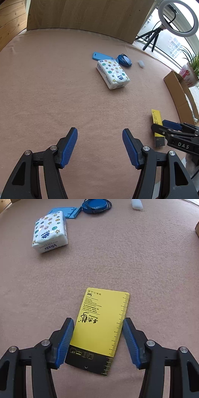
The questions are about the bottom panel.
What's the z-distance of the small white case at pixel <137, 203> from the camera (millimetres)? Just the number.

180

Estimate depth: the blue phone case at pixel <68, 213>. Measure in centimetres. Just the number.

19.3

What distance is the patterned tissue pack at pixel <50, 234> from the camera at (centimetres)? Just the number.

14.5

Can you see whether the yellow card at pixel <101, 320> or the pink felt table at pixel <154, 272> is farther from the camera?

pink felt table

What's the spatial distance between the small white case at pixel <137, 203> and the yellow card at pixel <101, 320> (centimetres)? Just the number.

22.8

